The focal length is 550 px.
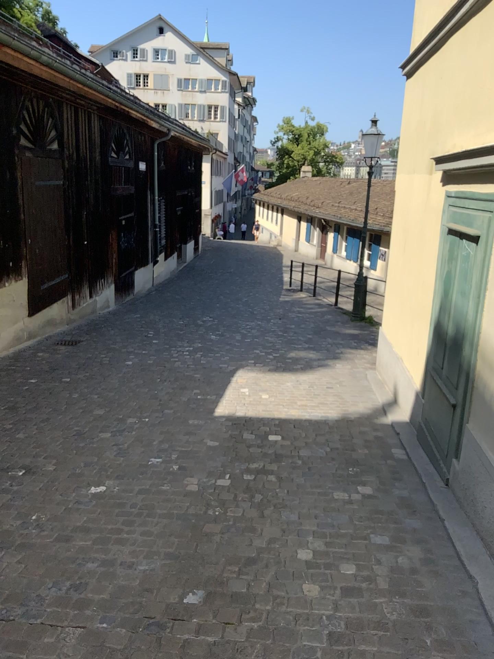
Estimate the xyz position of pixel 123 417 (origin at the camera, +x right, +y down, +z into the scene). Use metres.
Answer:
(-1.12, 0.81, 4.96)

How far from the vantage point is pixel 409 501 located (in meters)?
3.37

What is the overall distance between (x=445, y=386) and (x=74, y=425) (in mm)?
3034

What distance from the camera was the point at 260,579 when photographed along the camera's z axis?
8.42 feet

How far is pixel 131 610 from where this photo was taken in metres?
2.33

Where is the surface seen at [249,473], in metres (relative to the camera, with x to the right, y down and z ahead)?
(0.01, 1.01, 3.81)

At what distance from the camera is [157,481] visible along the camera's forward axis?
144 inches

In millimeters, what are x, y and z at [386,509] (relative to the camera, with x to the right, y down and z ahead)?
(819, 1082, 3271)

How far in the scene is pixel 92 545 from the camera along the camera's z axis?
2.84 m

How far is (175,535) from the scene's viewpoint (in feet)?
9.68

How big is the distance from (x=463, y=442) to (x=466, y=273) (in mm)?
1058

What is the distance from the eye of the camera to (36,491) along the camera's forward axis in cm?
350

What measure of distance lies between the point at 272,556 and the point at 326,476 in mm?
1102

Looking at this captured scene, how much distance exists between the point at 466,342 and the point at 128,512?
7.38 ft

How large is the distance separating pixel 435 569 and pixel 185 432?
244 centimetres

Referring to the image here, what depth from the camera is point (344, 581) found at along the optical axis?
8.37 ft

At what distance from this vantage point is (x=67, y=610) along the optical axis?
2334 mm
